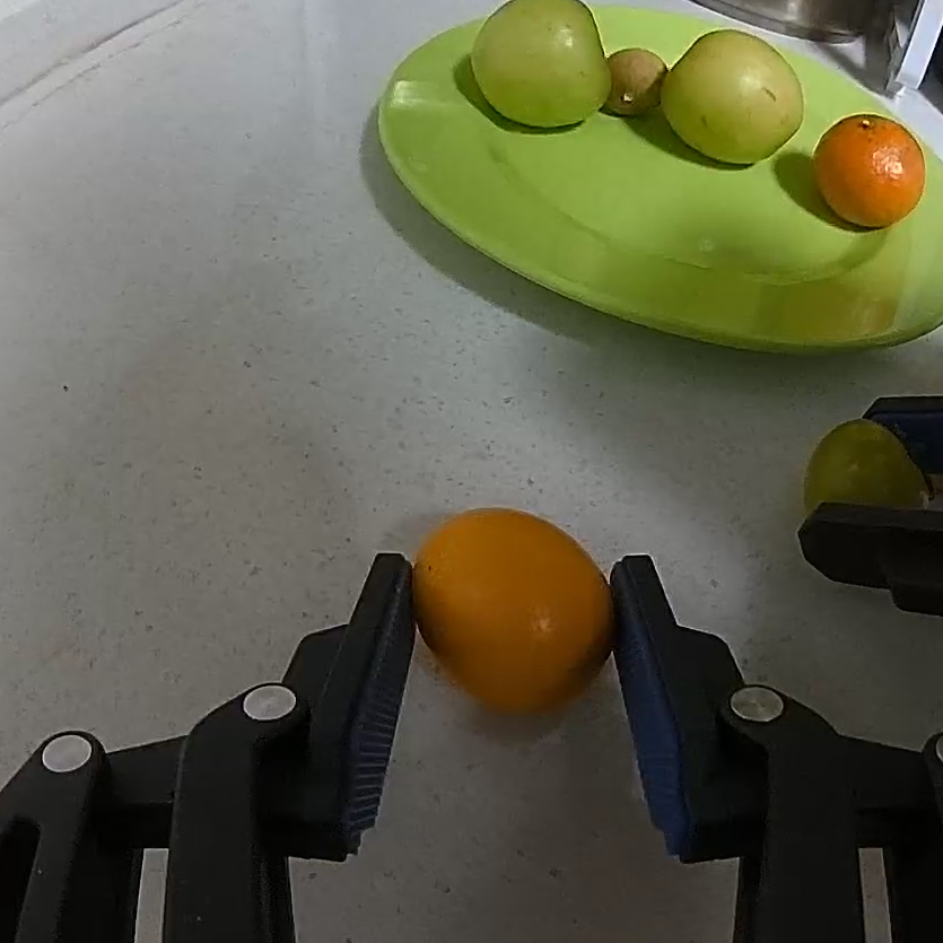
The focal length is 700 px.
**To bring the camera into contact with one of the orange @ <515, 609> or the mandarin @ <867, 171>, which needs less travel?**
the orange

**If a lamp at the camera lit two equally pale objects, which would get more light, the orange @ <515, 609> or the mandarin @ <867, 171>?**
the orange

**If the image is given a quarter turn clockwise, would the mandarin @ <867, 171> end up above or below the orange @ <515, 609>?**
below

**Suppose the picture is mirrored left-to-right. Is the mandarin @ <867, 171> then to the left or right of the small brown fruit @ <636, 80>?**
left

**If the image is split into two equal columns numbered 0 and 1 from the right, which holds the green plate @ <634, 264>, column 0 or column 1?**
column 0

